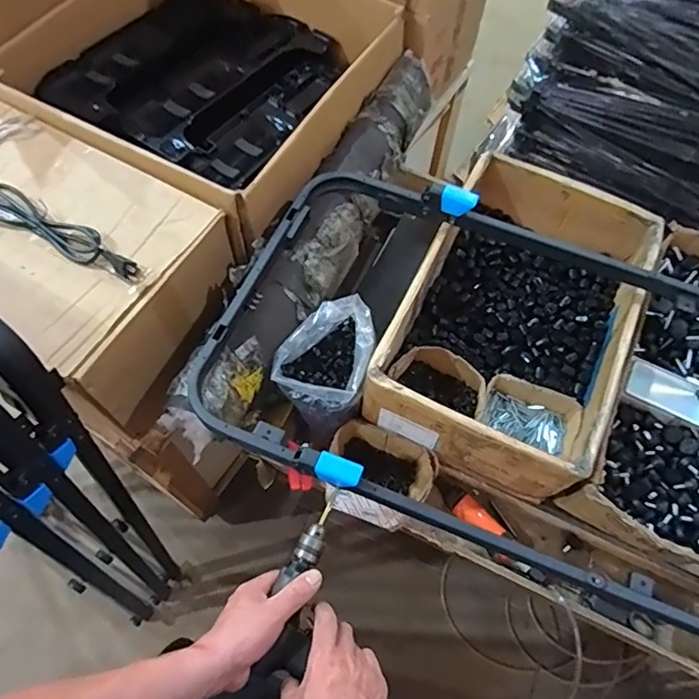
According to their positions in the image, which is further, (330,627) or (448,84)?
(448,84)

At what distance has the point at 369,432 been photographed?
0.891 metres

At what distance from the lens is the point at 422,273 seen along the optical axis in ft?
2.790

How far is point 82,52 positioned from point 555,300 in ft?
3.274

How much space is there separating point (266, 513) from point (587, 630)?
0.942m

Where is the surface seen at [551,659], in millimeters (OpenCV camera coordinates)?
(513, 788, 1262)

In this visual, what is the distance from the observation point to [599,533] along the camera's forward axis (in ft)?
2.672

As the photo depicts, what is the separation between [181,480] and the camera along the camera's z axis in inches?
50.22

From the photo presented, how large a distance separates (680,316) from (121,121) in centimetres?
106.4

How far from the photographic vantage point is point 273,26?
116.5 cm

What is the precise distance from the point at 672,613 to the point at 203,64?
1197 mm

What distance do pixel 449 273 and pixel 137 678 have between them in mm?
807

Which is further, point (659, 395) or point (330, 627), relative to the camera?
point (659, 395)

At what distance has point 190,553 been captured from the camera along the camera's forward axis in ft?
4.641

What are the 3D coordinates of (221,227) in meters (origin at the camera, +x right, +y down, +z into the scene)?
(-0.195, -0.183, 0.818)

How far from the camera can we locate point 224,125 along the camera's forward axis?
103.4 cm

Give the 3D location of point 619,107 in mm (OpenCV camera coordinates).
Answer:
(756, -670, 1499)

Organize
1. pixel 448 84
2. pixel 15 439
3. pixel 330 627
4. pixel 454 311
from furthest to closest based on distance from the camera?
1. pixel 448 84
2. pixel 454 311
3. pixel 15 439
4. pixel 330 627

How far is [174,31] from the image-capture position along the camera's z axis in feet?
3.648

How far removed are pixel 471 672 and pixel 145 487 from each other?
40.15 inches

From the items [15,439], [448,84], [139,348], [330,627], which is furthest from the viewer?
[448,84]

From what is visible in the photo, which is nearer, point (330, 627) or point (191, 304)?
point (330, 627)

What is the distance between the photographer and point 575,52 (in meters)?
1.455
